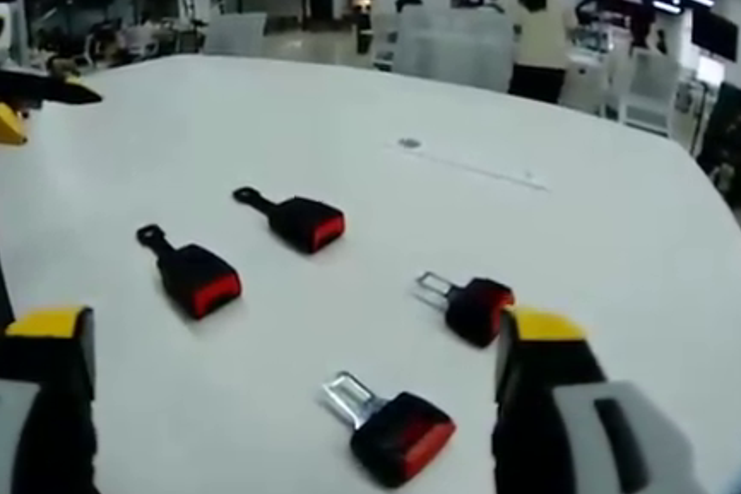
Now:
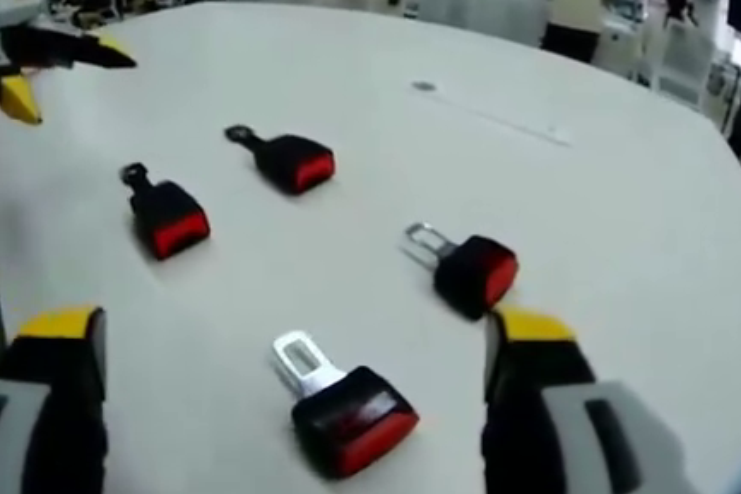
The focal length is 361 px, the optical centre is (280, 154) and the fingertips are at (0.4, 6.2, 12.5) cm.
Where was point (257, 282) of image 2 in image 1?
[292, 333]
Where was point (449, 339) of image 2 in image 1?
[463, 365]
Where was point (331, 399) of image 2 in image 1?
[383, 421]
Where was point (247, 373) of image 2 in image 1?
[298, 413]
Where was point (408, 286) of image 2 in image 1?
[423, 325]
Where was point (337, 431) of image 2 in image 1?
[395, 445]
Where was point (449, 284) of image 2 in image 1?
[459, 321]
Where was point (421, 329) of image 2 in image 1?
[439, 359]
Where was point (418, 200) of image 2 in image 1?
[420, 251]
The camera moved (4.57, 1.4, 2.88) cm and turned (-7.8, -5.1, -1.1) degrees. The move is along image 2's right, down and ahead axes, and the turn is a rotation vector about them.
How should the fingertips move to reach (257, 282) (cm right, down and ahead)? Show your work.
Same point in image 1: (292, 333)
Lens distortion: significant, but it mostly cancels in the depth
With the camera's turn undone = (292, 333) rotated by (7.8, 5.1, 1.1) degrees = (320, 277)
Parallax in x = 320 - 257 = 63 px
Pixels from centre = 320 - 280 = 40 px
Depth = (focal length · move right - pixels from centre · move ahead) / parallax = (361 · 4.57 - 40 · 2.88) / 63 = (1649.77 - 115.2) / 63 = 1534.57 / 63 = 24.4 cm
Right of the camera ≈ -1.6 cm
Down from the camera ≈ 9.1 cm
Offset = (right, down, depth) - fingertips = (-1.6, 9.1, 24.4) - (0.4, 6.2, 12.5) = (-2.0, 2.9, 11.9) cm
Would the fingertips close on that exact spot? no
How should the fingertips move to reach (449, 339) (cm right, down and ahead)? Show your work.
Same point in image 1: (463, 365)
Lens distortion: too large to triangulate
Depth ≈ 18.2 cm
Right of the camera ≈ 10.3 cm
Down from the camera ≈ 11.3 cm
Offset = (right, down, depth) - fingertips = (10.3, 11.3, 18.2) - (0.4, 6.2, 12.5) = (9.9, 5.1, 5.7) cm
Would the fingertips close on that exact spot? no
